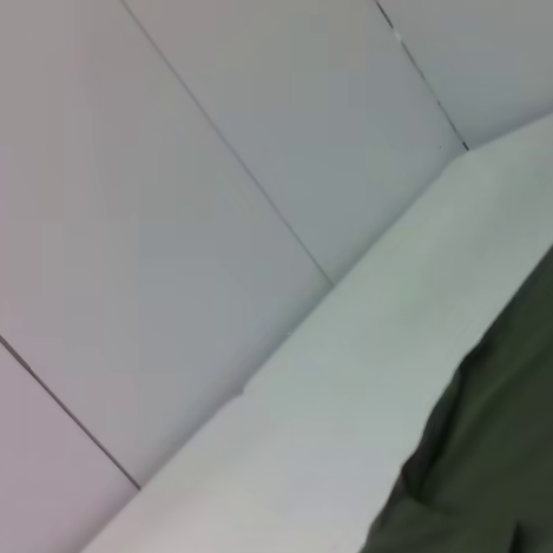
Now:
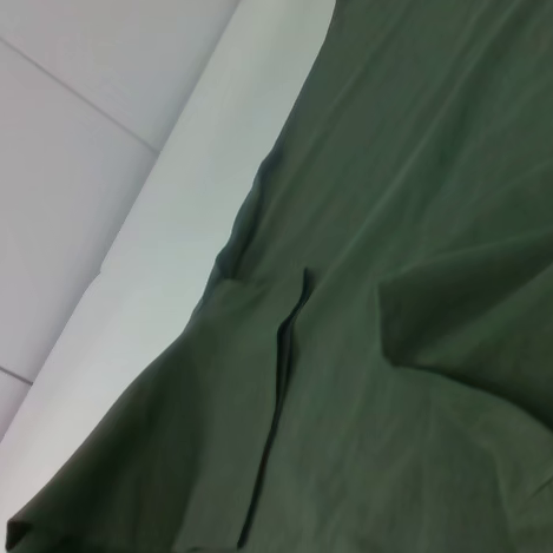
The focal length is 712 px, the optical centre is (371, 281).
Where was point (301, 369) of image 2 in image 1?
out of view
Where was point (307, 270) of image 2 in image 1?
[519, 526]
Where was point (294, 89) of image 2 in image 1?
[512, 279]
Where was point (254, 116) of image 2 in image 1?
[456, 290]
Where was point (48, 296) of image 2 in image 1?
[187, 400]
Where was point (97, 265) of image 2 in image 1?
[241, 382]
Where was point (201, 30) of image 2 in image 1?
[409, 180]
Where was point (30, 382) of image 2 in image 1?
[138, 486]
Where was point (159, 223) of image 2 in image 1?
[323, 366]
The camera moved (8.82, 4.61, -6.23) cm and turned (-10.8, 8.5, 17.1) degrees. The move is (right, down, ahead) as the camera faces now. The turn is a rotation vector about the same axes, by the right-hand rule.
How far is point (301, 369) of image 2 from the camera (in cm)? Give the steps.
Match in image 1: out of view, so can't triangulate
Depth by eye ≈ 40.5 cm
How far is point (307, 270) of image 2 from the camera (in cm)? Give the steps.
Match in image 1: (519, 526)
Lens distortion: small
Without the rotation = (519, 526) rotated by (10.8, -8.5, -17.1) degrees = (451, 346)
Shift in x = 451 − 307 = 144 px
Pixels from centre = 451 − 371 = 80 px
Depth = (focal length × move right − pixels from centre × move ahead) ÷ shift = (712 × 8.82 − 80 × (-6.23)) ÷ 144 = (6279.84 − (-498.4)) ÷ 144 = 6778.24 ÷ 144 = 47.1 cm
